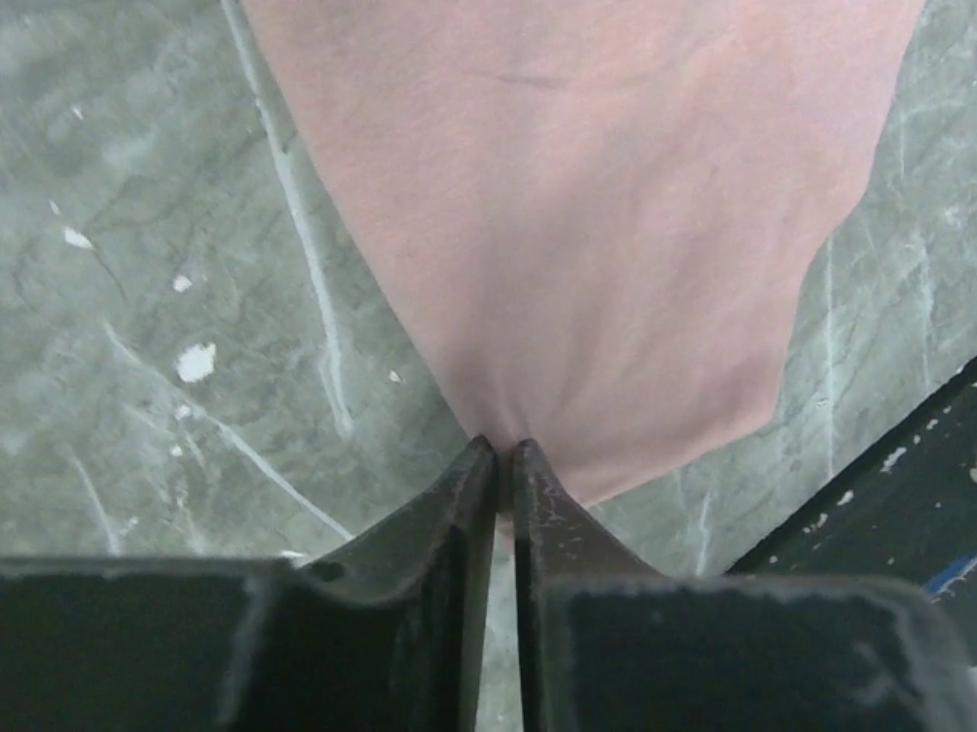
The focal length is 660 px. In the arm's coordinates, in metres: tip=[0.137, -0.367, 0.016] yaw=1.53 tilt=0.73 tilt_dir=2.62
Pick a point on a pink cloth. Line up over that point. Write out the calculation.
Pink cloth: pixel (596, 159)
Where the gripper would land: (497, 442)
Offset right in the image ~ 0.020 m
Offset up in the image ~ 0.063 m
Image right, in the arm's axes = (cos(yaw), sin(yaw)) = (cos(1.53), sin(1.53)) = (0.041, 0.999)
Image up, in the arm's axes = (-sin(yaw), cos(yaw)) = (-0.999, 0.041)
Move = offset right * image right + offset up * image up = 0.020 * (0.041, 0.999) + 0.063 * (-0.999, 0.041) = (-0.062, 0.023) m
Target = tip + move = (0.137, -0.367) + (-0.062, 0.023) = (0.075, -0.344) m
Distance to move = sqrt((-0.062)**2 + 0.023**2) = 0.066 m
Lined up before the move (within 0.02 m)? 0.066 >= 0.02, so no
